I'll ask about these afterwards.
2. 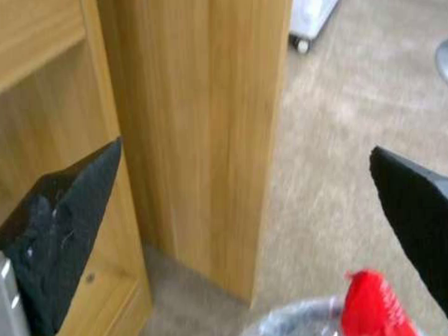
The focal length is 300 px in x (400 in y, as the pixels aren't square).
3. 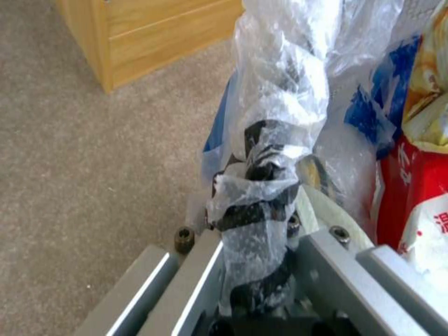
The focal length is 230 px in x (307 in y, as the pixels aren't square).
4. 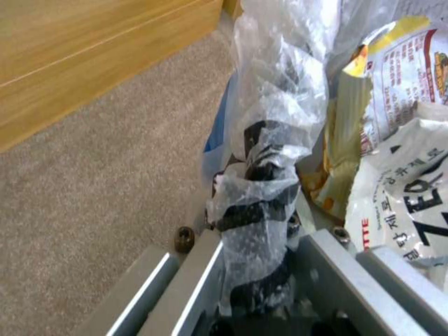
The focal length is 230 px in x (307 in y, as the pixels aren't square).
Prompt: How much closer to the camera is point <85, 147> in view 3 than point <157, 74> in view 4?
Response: 13.5 cm

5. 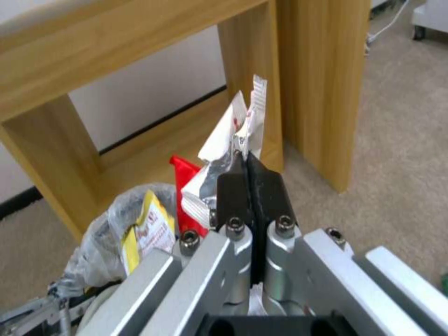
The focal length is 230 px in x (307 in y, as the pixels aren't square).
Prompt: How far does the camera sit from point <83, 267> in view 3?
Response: 31.5 cm

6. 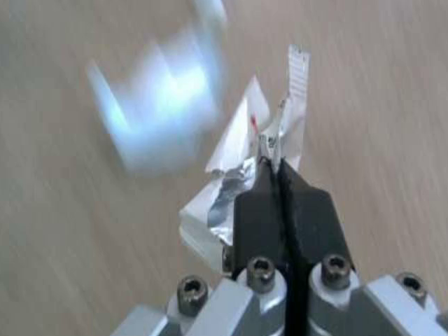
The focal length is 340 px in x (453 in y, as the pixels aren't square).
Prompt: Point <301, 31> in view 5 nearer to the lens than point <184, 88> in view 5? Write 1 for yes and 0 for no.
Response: 1

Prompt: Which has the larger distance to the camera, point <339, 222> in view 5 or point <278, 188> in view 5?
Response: point <339, 222> in view 5

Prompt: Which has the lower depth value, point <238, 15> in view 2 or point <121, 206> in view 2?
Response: point <238, 15> in view 2

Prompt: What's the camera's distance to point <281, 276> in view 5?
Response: 9.2 cm

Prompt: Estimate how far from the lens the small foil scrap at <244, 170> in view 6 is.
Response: 14.9 cm

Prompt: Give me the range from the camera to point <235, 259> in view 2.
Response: 51.8 cm

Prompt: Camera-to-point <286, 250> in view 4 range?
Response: 9.7 cm

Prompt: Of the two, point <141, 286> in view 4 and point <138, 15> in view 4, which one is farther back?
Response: point <138, 15> in view 4

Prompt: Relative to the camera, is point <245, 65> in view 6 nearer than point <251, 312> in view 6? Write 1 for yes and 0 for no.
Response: 0

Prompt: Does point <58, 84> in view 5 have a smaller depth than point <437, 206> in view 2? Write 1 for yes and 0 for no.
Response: 0

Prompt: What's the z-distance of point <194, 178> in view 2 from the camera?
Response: 46.4 cm

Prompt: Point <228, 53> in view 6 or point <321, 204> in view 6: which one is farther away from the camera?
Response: point <228, 53> in view 6

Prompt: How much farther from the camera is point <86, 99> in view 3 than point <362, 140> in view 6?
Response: 10.0 cm

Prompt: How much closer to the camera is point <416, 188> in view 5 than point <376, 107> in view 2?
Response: 41.2 cm

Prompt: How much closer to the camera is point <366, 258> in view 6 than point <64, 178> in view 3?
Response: 8.7 cm

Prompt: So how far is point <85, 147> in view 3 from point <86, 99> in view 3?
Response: 8.1 cm

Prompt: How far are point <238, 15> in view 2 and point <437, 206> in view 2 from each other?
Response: 26.4 cm

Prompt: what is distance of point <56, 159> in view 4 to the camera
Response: 37.2 cm

